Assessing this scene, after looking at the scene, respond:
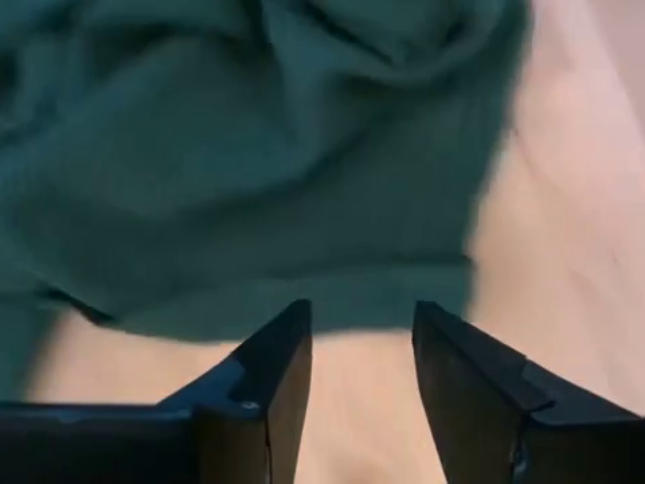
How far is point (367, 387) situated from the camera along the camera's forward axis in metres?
0.212

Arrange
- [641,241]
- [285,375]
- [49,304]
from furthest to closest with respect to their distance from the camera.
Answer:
[49,304]
[641,241]
[285,375]

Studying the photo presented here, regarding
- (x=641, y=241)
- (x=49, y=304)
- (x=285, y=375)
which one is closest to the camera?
(x=285, y=375)

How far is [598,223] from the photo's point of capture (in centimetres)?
19.3

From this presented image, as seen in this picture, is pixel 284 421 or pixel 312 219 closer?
pixel 284 421

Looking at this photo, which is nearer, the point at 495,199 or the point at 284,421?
the point at 284,421

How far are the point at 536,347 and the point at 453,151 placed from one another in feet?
0.318

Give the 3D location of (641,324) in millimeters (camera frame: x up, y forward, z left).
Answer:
(-36, 191, -139)

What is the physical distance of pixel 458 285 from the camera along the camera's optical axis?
0.664 ft

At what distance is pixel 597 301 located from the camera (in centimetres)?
19.4

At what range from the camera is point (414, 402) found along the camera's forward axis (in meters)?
0.209

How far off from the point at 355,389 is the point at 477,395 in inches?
5.95

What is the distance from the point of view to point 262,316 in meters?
0.215

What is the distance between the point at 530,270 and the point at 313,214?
0.102 m

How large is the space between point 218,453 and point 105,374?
0.232 m

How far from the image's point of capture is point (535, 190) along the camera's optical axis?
7.76 inches

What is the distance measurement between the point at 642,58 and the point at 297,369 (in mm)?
208

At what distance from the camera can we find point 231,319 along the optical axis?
21.8 cm

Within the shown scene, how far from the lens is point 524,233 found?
198 mm

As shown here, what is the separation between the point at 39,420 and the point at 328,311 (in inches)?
7.01

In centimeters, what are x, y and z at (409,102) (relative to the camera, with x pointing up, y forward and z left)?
(6.3, 20.0, -3.9)

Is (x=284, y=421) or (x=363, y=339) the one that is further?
(x=363, y=339)

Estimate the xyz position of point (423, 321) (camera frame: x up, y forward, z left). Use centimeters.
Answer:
(-1.7, 9.4, -2.2)
